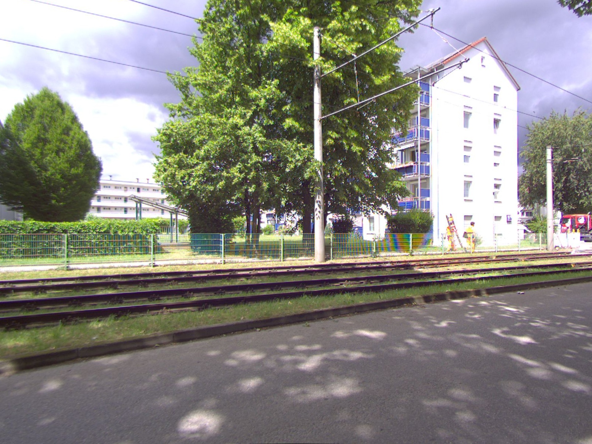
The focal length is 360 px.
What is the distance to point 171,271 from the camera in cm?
1134

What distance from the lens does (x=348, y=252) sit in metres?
17.0

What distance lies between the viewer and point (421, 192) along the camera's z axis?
29468mm

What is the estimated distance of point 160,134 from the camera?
15.9m

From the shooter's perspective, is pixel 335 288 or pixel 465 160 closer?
pixel 335 288

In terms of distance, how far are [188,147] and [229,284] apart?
1133 cm

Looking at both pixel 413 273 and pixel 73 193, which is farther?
pixel 73 193

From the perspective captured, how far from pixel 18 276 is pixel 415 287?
9.92 metres

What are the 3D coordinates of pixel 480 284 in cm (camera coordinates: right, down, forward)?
(413, 134, 812)

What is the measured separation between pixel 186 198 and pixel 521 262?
14616 millimetres

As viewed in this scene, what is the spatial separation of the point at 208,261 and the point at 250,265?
1.80 metres

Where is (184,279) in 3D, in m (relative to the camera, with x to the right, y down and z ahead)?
(-3.15, 1.55, 10.29)

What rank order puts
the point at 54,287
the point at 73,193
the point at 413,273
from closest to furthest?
the point at 54,287, the point at 413,273, the point at 73,193

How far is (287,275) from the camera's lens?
421 inches

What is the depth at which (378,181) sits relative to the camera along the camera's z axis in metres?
22.0

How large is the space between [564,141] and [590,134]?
3.32m

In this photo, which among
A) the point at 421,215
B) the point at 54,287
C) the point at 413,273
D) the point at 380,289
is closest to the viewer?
the point at 380,289

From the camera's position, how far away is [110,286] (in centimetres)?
884

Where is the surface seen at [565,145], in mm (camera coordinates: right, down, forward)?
(39221, -10709, 52859)

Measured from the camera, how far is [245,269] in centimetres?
1241

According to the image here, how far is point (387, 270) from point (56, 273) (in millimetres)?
10042

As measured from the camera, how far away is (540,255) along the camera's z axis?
1906cm
